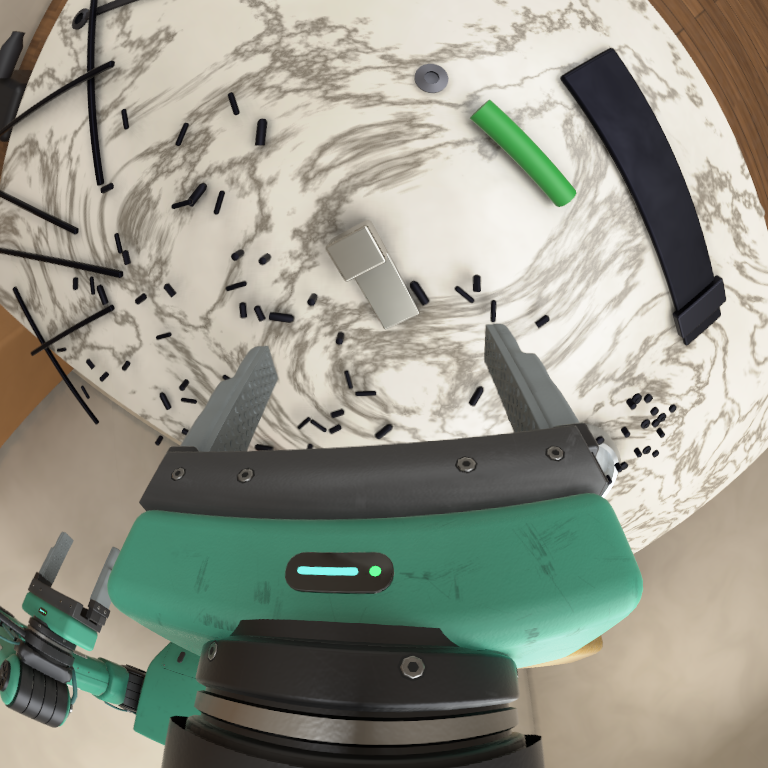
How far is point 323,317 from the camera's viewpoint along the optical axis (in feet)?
1.418

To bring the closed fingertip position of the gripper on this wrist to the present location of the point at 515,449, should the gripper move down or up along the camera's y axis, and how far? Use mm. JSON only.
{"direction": "down", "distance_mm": 30}

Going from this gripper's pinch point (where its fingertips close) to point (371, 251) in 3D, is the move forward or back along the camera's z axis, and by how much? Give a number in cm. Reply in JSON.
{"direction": "forward", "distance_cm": 16.8}

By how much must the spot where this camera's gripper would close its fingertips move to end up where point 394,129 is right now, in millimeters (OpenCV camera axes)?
(15, -256, 136)

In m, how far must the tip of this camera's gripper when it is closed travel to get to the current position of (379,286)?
0.256

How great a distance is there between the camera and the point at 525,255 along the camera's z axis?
378mm

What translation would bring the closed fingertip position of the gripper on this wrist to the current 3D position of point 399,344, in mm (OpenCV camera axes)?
(24, -37, 289)

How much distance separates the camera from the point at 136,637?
0.813m

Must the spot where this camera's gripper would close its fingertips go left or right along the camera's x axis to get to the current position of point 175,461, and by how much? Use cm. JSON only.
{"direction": "left", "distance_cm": 5.3}

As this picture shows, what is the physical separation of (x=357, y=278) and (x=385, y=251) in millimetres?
52

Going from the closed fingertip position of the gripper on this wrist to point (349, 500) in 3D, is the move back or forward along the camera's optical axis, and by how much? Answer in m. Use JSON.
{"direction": "back", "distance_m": 0.097}

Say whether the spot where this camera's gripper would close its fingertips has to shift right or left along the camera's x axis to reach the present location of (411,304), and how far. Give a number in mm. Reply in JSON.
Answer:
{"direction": "right", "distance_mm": 37}

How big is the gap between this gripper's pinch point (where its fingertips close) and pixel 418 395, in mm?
343

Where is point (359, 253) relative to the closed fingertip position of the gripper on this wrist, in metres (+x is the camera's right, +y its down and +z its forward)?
(-0.021, -0.117, 0.169)

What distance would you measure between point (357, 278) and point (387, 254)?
46 millimetres

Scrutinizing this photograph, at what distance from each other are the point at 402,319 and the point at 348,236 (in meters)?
0.134

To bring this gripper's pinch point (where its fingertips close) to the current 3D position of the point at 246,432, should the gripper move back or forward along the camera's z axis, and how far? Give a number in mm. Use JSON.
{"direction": "back", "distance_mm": 33}

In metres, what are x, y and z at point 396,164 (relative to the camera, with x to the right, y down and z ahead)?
(0.014, -0.238, 0.324)

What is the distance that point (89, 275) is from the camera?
380 mm

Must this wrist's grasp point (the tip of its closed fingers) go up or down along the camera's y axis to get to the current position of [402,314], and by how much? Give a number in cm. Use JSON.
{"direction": "up", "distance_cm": 7.0}
